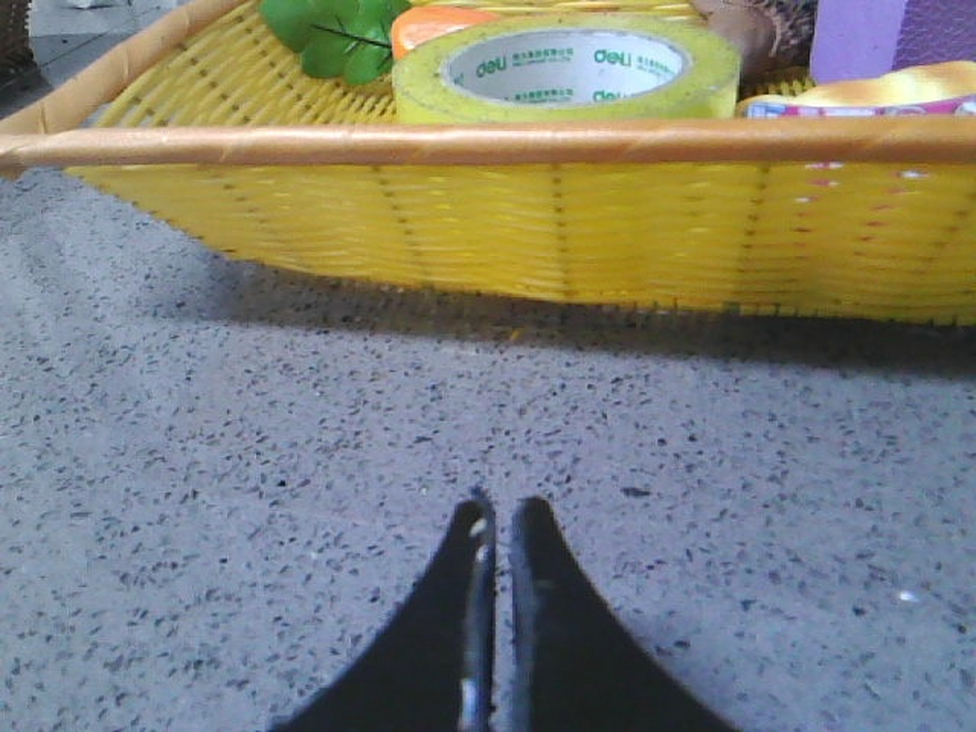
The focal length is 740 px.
[request] How close are the fingertips to the tape near (543, 67), distance-wise? In inches, please.
[reply] Approx. 8.7 inches.
[request] From the wrist camera, does the purple block near (865, 38) show up left or right of the gripper?
[reply] Right.
[request] What left-right and up-down translation of the end effector aligns it with the yellow basket near (778, 217), leaving depth alone? In inches, please.
[reply] 2.7 inches to the right, then 1.5 inches up.
[request] how much further does the gripper need to advance to be level with the purple block near (865, 38)
In inches, please.
[reply] Approx. 8.5 inches.
